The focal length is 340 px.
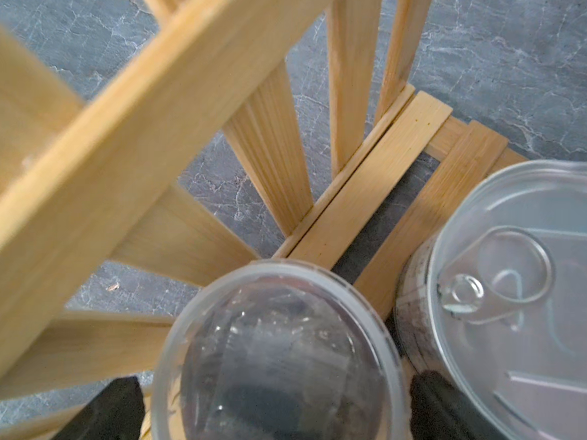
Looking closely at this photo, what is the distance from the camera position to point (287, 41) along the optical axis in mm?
69

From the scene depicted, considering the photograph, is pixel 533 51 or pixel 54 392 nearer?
pixel 54 392

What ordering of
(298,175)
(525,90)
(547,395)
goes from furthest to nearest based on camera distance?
(525,90) → (298,175) → (547,395)

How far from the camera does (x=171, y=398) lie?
91 millimetres

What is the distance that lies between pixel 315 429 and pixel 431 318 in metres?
0.042

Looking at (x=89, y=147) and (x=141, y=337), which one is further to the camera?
(x=141, y=337)

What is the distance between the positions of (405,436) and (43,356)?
3.35 inches

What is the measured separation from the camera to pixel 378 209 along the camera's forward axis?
177 millimetres

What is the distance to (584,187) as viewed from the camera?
0.098 m

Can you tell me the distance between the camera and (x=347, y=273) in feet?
0.554

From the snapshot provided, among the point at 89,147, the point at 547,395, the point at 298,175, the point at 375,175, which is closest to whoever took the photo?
the point at 89,147

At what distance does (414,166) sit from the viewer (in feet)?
0.591

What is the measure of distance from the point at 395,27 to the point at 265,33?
0.300 feet

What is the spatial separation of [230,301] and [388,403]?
0.048 m

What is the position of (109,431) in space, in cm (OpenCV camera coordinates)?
(-4.4, 4.7, 7.9)

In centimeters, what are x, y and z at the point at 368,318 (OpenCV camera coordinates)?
(2.0, 2.4, 9.1)

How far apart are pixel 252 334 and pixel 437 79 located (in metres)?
0.184

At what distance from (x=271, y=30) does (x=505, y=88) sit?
0.620 feet

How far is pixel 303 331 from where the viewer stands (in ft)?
0.315

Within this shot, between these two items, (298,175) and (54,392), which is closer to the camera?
(298,175)

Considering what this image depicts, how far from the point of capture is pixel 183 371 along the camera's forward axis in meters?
0.094

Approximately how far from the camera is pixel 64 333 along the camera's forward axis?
72 mm

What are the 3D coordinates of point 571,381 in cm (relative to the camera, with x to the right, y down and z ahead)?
(7.0, 3.8, 9.0)
